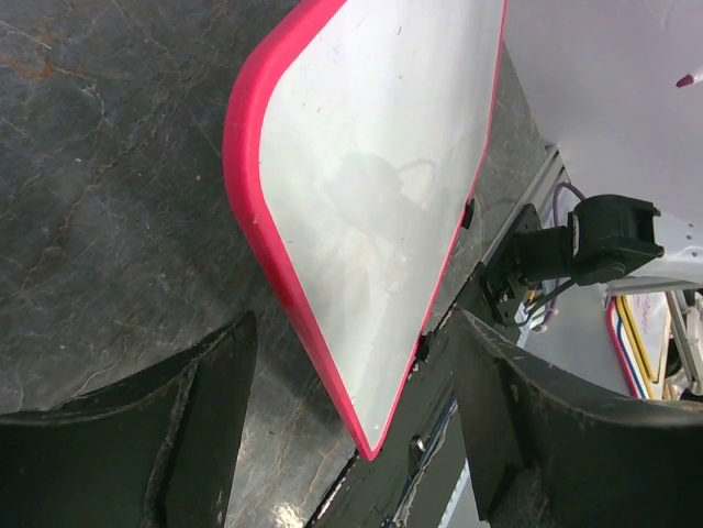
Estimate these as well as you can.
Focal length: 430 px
[request] Report the depth value at pixel (655, 351).
1: 1459 mm
2: 2345 mm
3: 3769 mm
4: 908 mm
[reply] 4
[request] Tell me whether pixel (80, 23) is closer to the camera than pixel (289, 256).
1: Yes
2: No
[reply] 2
[request] checking depth order, pixel (395, 232) or pixel (505, 420) nearer the camera?
1: pixel (505, 420)
2: pixel (395, 232)
[reply] 1
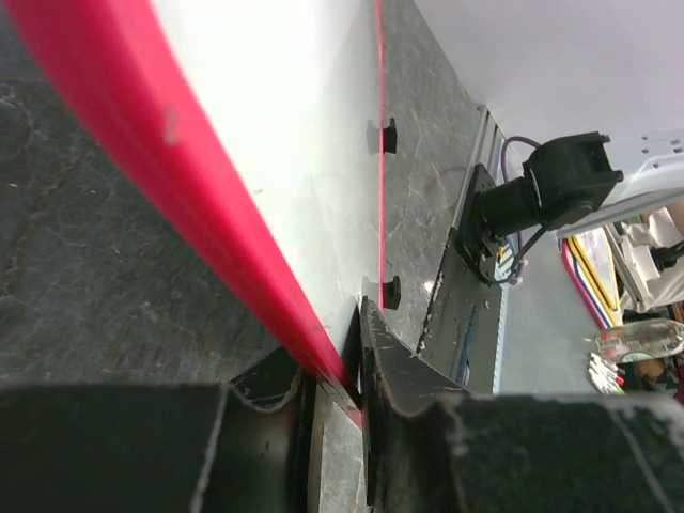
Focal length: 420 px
[request] Report the depth value at pixel (596, 367).
1: 715 mm
2: 2918 mm
3: 354 mm
4: 1444 mm
[reply] 1
[request] Tell me whether pixel (596, 90) is closer to the camera than pixel (141, 269).
1: Yes
2: No
[reply] 2
[request] checking depth order, pixel (385, 157) or pixel (570, 377) nearer the camera?
1: pixel (570, 377)
2: pixel (385, 157)
[reply] 2
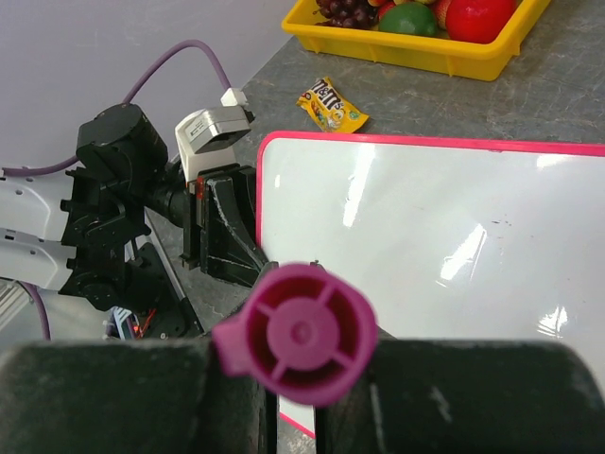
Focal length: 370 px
[request] Report the depth value at pixel (282, 114).
1: 164 mm
2: 1176 mm
3: 316 mm
4: 609 mm
[reply] 4
[request] Tell me whether pixel (470, 219) is closer to the camera than pixel (254, 172).
1: Yes
2: No
[reply] 1
[request] checking depth order, pixel (173, 291) or pixel (441, 260) nearer the camera?
1: pixel (173, 291)
2: pixel (441, 260)
[reply] 2
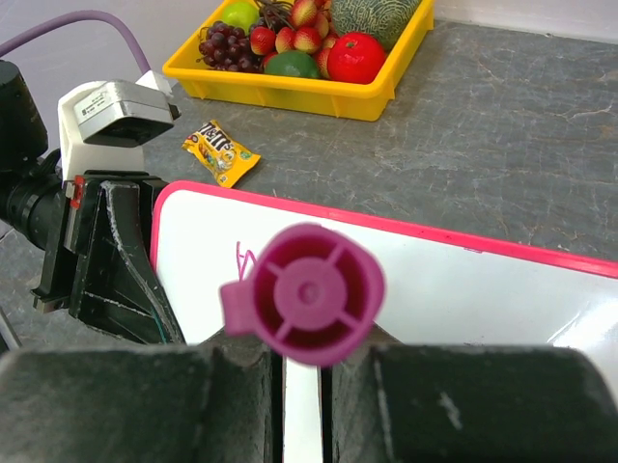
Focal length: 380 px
[request] Report the depth value at pixel (160, 143).
1: 594 mm
2: 123 mm
3: 351 mm
4: 208 mm
[reply] 1
[request] Tell me whether pixel (526, 255) is closer to the camera than pixel (49, 129).
1: Yes
2: No
[reply] 1
[request] checking depth order, pixel (149, 280) or pixel (595, 444) nearer the camera?
1: pixel (149, 280)
2: pixel (595, 444)
[reply] 2
